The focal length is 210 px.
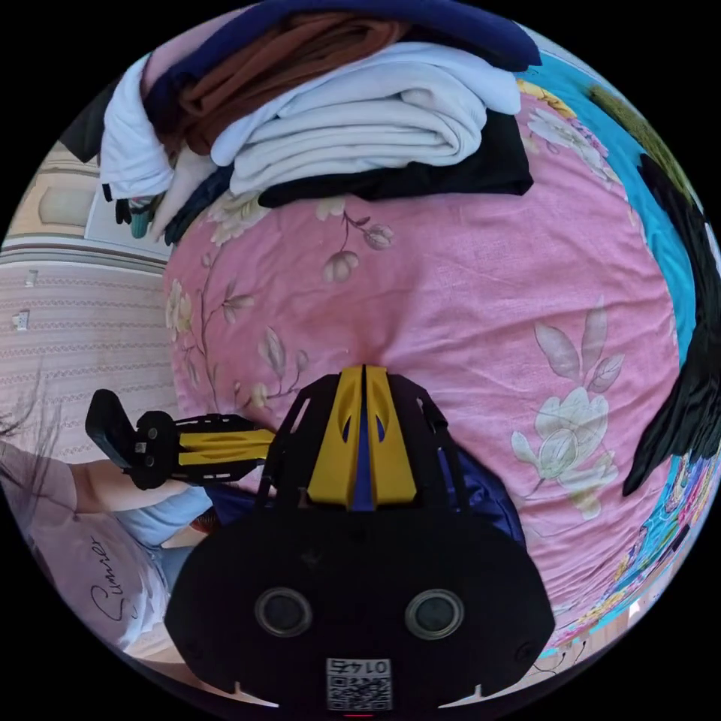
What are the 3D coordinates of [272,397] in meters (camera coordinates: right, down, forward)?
(-0.103, 0.034, 0.227)

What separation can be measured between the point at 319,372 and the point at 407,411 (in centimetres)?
13.2

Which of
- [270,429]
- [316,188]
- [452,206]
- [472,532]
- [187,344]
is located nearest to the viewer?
[472,532]

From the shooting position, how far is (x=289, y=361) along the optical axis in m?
0.214

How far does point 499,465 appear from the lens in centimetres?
15.3

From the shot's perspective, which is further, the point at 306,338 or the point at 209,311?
the point at 209,311

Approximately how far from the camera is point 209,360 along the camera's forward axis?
26.6 centimetres

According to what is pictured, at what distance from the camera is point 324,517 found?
0.156 feet

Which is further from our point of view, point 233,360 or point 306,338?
point 233,360

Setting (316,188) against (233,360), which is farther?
(233,360)

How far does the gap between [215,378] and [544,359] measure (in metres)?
0.384

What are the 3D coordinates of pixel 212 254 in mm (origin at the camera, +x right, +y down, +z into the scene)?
(-237, -180, 254)

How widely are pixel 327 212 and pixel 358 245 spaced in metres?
0.062

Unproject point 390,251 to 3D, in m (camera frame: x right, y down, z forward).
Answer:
(0.025, -0.102, 0.166)

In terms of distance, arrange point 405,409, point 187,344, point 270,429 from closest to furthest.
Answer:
point 405,409, point 270,429, point 187,344

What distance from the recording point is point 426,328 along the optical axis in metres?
0.164

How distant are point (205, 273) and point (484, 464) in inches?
17.39

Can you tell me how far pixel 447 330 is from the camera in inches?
6.24

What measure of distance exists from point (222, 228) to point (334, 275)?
24.4 centimetres

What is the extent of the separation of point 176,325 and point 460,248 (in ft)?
1.533

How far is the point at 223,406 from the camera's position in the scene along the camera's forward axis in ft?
0.863

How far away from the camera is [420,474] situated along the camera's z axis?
63mm

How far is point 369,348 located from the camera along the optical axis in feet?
0.602
